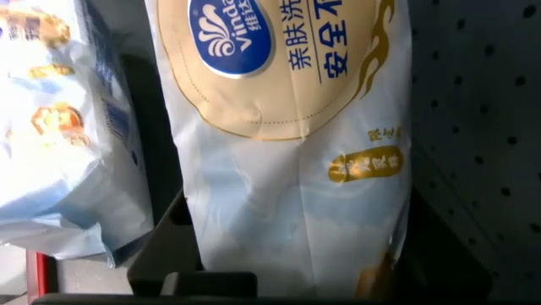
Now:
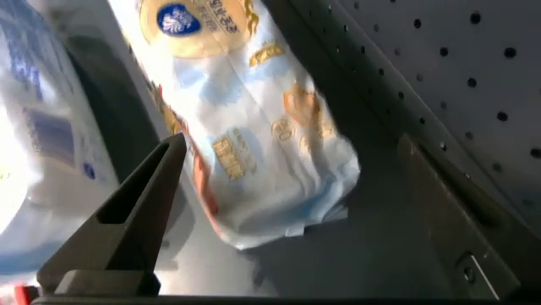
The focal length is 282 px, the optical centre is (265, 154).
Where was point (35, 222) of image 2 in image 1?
[99, 182]
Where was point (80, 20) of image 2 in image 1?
[132, 42]
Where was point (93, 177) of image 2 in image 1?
[136, 164]
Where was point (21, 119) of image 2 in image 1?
[100, 105]
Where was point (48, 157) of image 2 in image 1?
[116, 137]
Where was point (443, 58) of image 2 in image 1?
[434, 111]
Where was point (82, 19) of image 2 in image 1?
[133, 41]
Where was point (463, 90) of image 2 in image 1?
[449, 139]
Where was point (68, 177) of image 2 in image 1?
[124, 156]
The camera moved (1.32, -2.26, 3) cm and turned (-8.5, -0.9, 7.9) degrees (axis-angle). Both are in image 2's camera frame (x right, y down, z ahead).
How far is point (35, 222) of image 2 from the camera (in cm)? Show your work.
Same point in image 1: (99, 182)
Lens distortion: small
Corrected for the turn = (99, 182) rotated by (8.5, 0.9, -7.9) degrees = (109, 162)
Disparity in x = 109 − 35 = 74 px
Pixels from centre = 109 − 265 = -156 px
Depth = (focal length × move right − pixels from centre × move ahead) / disparity = (282 × 1.32 − (-156) × 3) / 74 = (372.24 − (-468)) / 74 = 840.24 / 74 = 11.4 cm
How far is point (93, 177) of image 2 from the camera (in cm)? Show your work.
Same point in image 1: (136, 164)
Lens distortion: small
Corrected for the turn = (136, 164) rotated by (8.5, 0.9, -7.9) degrees = (141, 140)
Disparity in x = 141 − 93 = 48 px
Pixels from centre = 141 − 265 = -124 px
Depth = (focal length × move right − pixels from centre × move ahead) / disparity = (282 × 1.32 − (-124) × 3) / 48 = (372.24 − (-372)) / 48 = 744.24 / 48 = 15.5 cm
